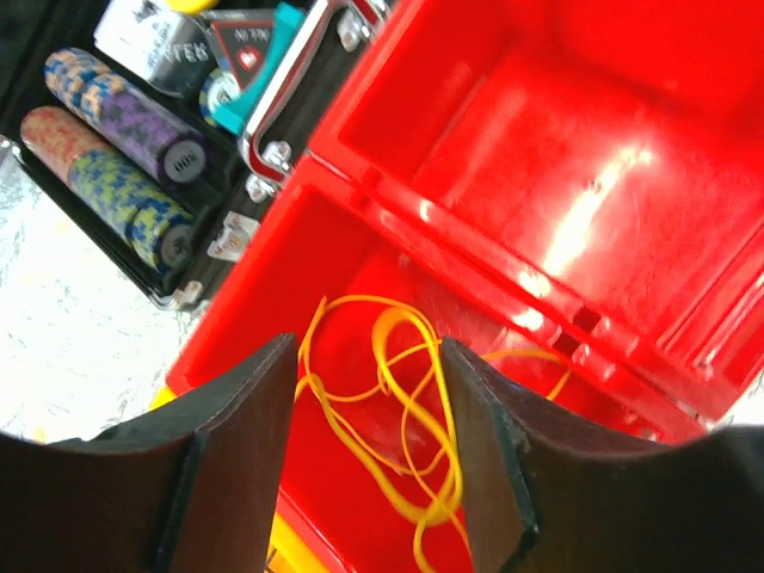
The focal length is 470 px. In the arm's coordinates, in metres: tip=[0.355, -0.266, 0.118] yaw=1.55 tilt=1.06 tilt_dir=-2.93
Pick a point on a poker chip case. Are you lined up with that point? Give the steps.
Poker chip case: pixel (45, 26)
Spot straight below the gripper: (443, 350)
Error right in the image ~ -0.271 m
Error up in the image ~ 0.225 m
Image right, in the arm's axes = (cos(yaw), sin(yaw)) = (cos(1.55), sin(1.55)) = (0.021, 1.000)
Image up, in the arm's axes = (-sin(yaw), cos(yaw)) = (-1.000, 0.021)
Move = error right * image right + error up * image up = -0.271 * (0.021, 1.000) + 0.225 * (-1.000, 0.021) = (-0.231, -0.266) m
New position = tip + move = (0.355, -0.266) + (-0.231, -0.266) = (0.124, -0.532) m
Distance to move = sqrt((-0.231)**2 + (-0.266)**2) = 0.352 m
Lined up (within 0.02 m)? 0.352 >= 0.02, so no
